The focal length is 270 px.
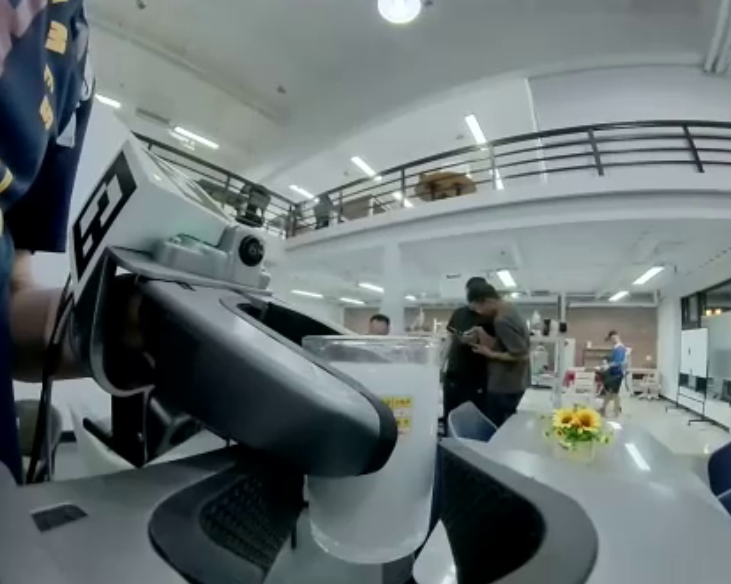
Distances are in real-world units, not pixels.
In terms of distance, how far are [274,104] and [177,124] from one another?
2.53 m

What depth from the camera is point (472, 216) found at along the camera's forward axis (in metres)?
3.06

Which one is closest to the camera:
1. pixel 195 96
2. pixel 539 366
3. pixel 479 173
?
pixel 539 366

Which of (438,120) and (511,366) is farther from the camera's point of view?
(438,120)

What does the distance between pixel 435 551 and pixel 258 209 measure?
5733 mm

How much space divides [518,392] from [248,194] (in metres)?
5.38

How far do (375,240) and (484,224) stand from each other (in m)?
1.55

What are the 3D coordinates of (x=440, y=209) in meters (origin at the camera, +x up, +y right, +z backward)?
(1.048, 0.936, -3.225)

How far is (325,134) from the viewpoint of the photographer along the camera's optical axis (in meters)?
5.20

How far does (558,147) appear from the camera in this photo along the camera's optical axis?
2689 millimetres

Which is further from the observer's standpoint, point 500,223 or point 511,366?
point 500,223

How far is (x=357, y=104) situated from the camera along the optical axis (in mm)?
4455

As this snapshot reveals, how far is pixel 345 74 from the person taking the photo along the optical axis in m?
4.05

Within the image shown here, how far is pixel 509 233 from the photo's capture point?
2978 millimetres

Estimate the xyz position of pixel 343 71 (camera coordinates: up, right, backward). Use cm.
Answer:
(389.0, -39.3, -398.8)

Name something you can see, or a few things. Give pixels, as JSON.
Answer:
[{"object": "cup", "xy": [376, 517]}]

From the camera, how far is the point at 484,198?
291.2 centimetres

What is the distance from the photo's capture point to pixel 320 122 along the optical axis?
5034 mm
